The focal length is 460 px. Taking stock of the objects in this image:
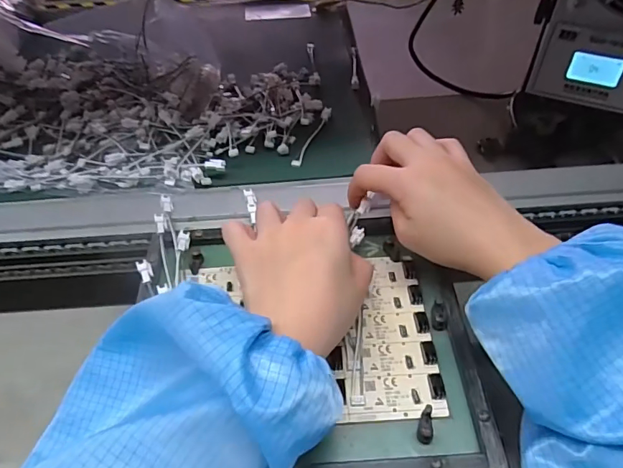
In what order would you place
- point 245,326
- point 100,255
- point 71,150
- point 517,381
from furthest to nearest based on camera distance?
point 71,150 → point 100,255 → point 517,381 → point 245,326

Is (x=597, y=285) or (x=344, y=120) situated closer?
(x=597, y=285)

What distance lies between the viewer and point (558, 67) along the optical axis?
52.6cm

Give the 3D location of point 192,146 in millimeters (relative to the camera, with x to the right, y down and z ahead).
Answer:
(-118, -87, 454)

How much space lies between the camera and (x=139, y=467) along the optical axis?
207 mm

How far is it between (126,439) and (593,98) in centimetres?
57.5

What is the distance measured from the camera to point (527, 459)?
0.870ft

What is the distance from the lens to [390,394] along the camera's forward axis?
307 mm

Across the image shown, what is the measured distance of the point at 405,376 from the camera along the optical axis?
1.033 feet

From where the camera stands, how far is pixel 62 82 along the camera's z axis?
0.539 metres

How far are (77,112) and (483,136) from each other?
1.668 feet

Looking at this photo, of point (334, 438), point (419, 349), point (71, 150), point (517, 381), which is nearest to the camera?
point (517, 381)

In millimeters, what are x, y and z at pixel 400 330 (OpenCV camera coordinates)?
(66, 71, 337)

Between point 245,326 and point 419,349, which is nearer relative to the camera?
point 245,326

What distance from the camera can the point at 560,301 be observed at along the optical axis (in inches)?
9.49

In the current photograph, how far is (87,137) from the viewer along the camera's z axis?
48.1cm

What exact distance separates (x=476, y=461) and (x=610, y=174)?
30.3 cm

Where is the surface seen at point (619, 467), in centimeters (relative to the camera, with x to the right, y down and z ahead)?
(15.6, 11.9, 23.2)

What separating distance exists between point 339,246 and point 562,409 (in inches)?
5.99

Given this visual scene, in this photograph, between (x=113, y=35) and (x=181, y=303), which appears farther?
(x=113, y=35)

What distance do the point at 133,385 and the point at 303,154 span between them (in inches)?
10.78

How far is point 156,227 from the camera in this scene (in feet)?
1.270

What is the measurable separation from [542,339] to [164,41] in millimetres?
502
